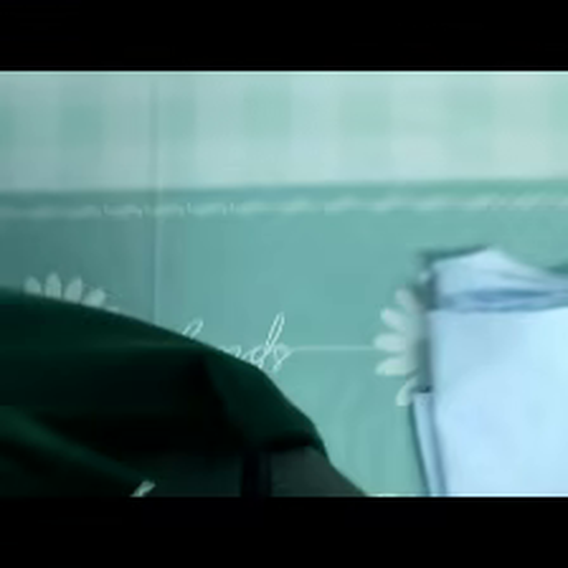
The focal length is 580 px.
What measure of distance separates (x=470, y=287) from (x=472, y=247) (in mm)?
31

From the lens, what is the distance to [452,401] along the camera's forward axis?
1.426 feet

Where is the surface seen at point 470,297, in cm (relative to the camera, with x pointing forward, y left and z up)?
(43.6, -16.8, 1.3)

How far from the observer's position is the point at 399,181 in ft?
1.48

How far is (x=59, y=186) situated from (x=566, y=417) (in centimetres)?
43.7

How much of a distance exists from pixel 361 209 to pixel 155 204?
16.6 cm

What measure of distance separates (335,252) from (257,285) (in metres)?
0.07

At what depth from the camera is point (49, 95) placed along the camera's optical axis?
0.49 meters

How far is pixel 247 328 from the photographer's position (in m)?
0.46

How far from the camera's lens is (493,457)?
0.43m

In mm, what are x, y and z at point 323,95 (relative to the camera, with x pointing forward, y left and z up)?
(467, -62, 177)

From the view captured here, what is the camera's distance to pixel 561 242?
17.10 inches

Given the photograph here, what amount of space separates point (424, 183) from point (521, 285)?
105 millimetres

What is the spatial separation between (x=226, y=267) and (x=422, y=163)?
0.17 m

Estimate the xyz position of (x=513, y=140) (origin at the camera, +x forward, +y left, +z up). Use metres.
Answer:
(0.444, -0.203, 0.133)

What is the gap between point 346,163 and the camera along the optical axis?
459 millimetres

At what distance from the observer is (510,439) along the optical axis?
1.410 ft

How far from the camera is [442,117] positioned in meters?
0.45
